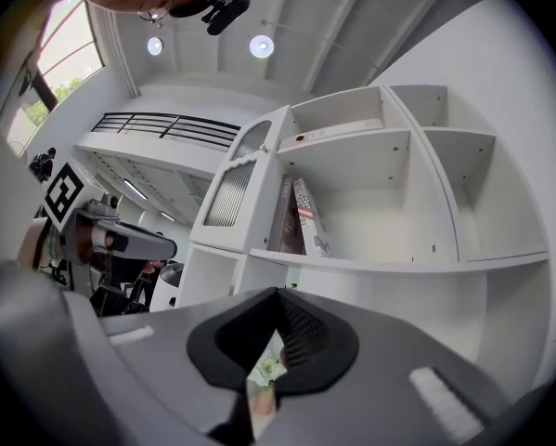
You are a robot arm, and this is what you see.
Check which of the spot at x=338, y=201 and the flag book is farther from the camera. spot at x=338, y=201
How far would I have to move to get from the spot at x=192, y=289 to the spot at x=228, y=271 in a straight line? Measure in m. 0.176
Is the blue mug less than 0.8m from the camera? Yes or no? Not in this picture
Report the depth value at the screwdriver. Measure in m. Not in frame
